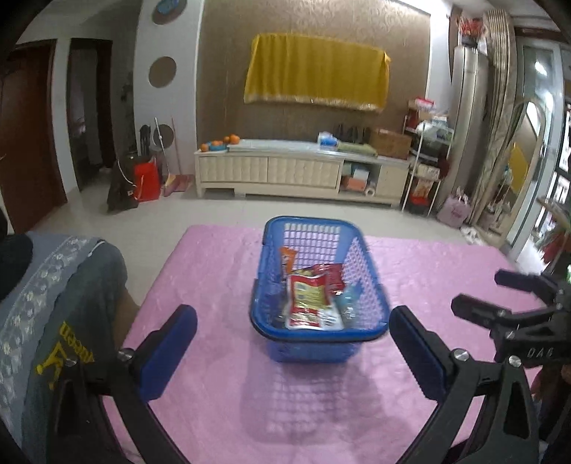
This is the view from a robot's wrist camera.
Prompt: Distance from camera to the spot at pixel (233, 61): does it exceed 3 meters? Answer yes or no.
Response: No

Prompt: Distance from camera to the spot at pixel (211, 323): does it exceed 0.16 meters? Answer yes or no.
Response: Yes

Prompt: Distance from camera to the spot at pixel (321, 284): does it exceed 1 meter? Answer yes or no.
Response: No

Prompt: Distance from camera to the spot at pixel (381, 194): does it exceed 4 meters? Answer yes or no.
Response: No

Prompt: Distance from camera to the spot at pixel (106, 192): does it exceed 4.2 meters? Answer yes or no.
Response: No

